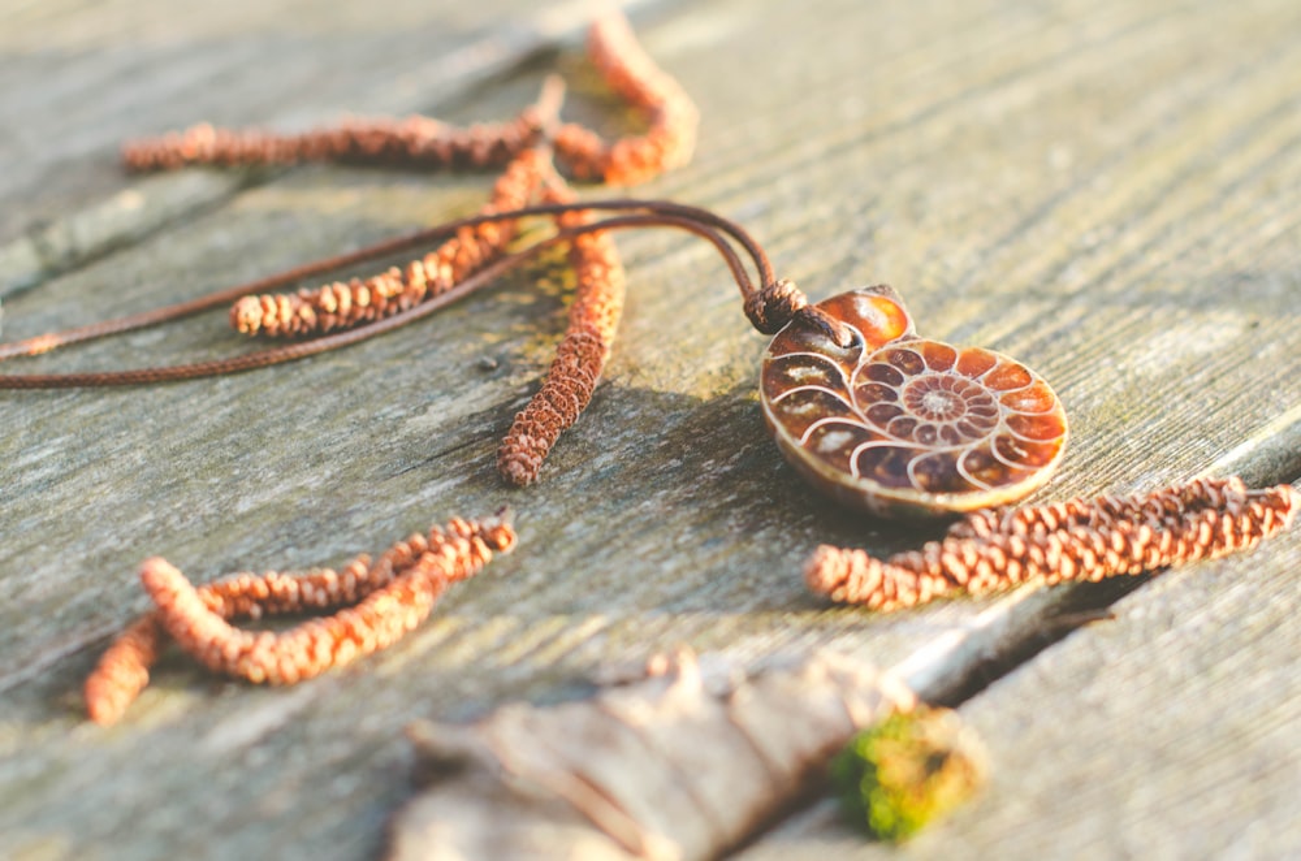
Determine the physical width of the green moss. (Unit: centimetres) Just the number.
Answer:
1.3
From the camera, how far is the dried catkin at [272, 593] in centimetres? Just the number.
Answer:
16.4
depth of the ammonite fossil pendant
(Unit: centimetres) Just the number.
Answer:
17.8
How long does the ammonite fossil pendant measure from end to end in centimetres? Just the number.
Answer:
3.3
